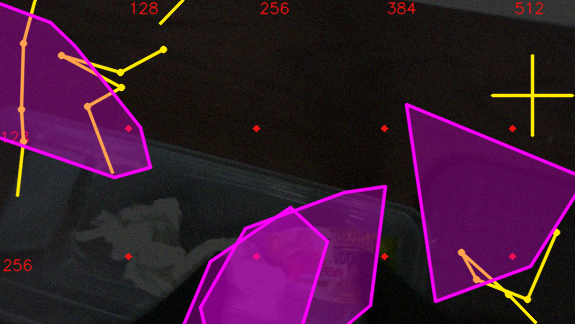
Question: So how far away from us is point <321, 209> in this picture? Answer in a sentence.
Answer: The camera is 0.289 meters from point <321, 209>.

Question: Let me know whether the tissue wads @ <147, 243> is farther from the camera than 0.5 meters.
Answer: no

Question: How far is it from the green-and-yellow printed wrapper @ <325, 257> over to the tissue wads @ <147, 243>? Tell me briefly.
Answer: Around 0.149 meters, point to point.

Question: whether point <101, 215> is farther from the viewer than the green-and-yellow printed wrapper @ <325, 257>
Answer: yes

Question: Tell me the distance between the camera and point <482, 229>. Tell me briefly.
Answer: Looks like 0.278 meters.

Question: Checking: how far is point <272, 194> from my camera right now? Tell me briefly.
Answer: 0.294 meters or so.

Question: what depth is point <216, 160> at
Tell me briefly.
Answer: Roughly 0.306 meters from the viewpoint.

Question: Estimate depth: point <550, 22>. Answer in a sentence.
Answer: It's about 0.320 meters away.

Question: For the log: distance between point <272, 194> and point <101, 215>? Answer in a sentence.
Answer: That's roughly 0.170 meters.

